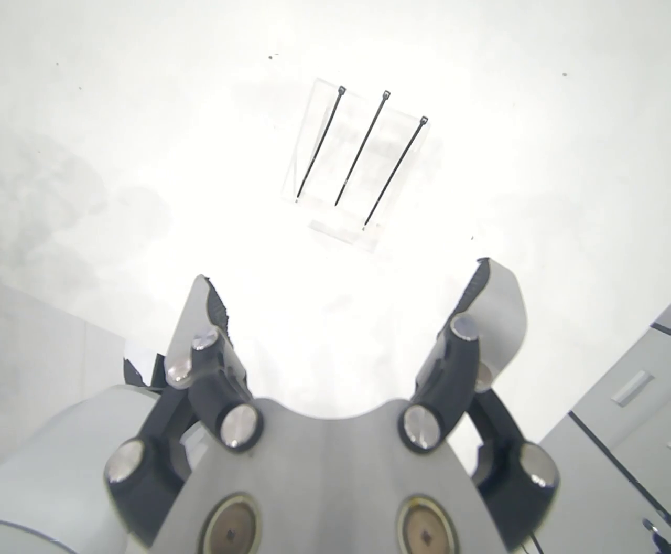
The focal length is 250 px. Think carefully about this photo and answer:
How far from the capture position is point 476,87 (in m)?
0.194

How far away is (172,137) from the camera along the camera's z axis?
0.232 m

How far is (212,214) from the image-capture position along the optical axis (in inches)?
9.81

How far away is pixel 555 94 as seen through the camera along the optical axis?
0.189m

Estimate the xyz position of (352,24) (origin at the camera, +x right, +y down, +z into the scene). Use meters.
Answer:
(0.010, -0.194, 0.191)

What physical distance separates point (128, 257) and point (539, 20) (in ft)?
1.465

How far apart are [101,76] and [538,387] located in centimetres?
54.7

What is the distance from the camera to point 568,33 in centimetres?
17.6

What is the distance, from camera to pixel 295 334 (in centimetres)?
27.3

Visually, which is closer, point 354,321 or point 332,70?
point 332,70

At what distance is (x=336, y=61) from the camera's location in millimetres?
199

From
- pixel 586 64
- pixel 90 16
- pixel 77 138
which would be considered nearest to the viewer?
pixel 586 64

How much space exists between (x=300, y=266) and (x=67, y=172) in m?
0.278

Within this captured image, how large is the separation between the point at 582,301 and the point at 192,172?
40.5 centimetres

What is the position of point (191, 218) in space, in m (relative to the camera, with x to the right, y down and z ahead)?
(-0.161, -0.050, 0.253)

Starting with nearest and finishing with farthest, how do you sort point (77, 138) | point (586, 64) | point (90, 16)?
point (586, 64)
point (90, 16)
point (77, 138)

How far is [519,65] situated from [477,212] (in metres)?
0.114

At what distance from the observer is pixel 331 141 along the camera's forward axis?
0.218 m

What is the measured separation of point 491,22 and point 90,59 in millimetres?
357

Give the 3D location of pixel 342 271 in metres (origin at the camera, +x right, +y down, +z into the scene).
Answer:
(0.003, 0.007, 0.249)

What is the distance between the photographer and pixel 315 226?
241 millimetres

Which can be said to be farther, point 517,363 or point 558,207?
point 517,363

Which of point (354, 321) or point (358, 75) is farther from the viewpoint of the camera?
point (354, 321)
